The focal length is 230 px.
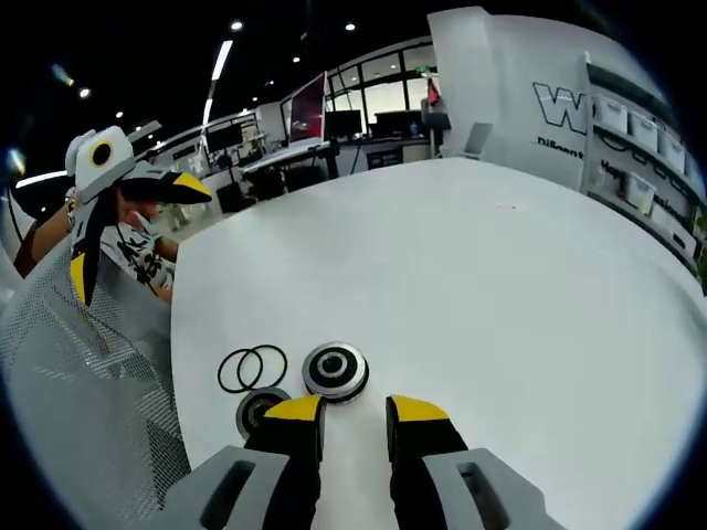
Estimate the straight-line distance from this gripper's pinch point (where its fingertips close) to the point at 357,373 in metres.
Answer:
0.01

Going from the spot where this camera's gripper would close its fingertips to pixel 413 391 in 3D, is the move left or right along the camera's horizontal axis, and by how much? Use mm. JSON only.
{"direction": "right", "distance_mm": 34}

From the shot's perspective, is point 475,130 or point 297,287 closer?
point 297,287

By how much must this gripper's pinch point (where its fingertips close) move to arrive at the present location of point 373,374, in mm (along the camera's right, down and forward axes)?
(8, 4, 30)

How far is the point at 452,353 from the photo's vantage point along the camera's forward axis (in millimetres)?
160

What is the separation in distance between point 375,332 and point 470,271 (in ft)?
0.43

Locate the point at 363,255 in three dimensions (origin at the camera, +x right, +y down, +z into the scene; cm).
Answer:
(0.9, -3.2, 28.2)

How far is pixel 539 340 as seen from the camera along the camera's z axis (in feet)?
0.49

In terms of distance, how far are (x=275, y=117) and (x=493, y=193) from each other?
5.53 meters

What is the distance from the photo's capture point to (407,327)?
18.7 centimetres

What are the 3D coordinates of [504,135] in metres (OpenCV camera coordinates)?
(1.380, -1.370, 1.537)

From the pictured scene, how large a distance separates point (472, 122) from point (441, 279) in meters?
2.42

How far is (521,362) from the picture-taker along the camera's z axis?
0.14m

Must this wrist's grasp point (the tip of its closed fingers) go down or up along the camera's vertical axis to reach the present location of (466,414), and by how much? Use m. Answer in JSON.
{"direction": "down", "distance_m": 0.023}

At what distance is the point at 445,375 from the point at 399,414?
0.08 m

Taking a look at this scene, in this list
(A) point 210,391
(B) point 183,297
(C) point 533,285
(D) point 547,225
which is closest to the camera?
(A) point 210,391

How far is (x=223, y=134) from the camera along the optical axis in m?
2.53

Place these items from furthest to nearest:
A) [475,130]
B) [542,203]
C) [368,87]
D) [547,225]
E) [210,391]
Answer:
[368,87] > [475,130] > [542,203] > [547,225] > [210,391]

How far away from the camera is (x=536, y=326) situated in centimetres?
16.3

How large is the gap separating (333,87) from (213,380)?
16.651 ft

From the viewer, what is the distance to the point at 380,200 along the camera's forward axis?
17.57 inches

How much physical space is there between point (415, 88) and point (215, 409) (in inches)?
153.71

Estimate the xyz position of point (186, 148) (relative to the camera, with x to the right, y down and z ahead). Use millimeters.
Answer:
(-3742, -2942, 3503)

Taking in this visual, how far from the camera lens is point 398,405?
8.9 centimetres

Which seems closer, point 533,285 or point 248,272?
point 533,285

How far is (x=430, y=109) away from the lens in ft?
6.37

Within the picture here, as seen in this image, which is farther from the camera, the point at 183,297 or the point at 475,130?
the point at 475,130
